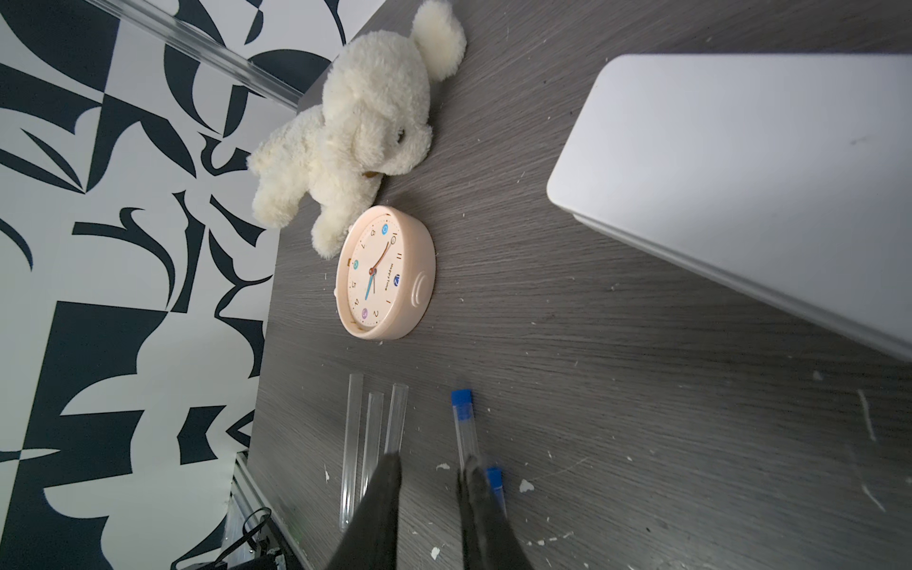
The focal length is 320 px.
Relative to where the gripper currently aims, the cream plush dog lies 3 inches to the left and 3 inches up.
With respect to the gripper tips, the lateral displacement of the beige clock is 2 inches to the left.
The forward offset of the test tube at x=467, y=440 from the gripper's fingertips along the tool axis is 4 inches.
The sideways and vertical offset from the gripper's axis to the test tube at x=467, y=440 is 1 inch to the right and 4 inches down.
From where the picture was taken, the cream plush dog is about 10 inches away.
